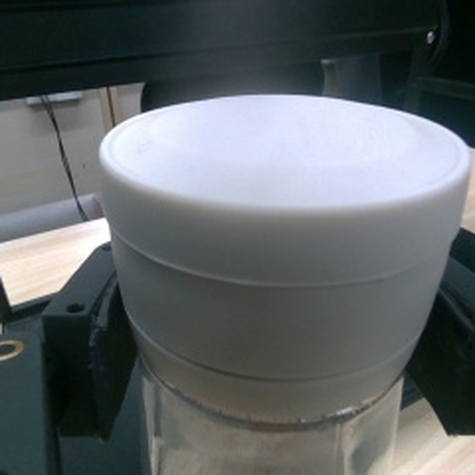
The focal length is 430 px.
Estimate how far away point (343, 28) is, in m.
0.384
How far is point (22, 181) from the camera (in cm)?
166.5
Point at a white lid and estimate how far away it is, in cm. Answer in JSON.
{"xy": [252, 179], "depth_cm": 5.8}
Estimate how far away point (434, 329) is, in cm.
8.2
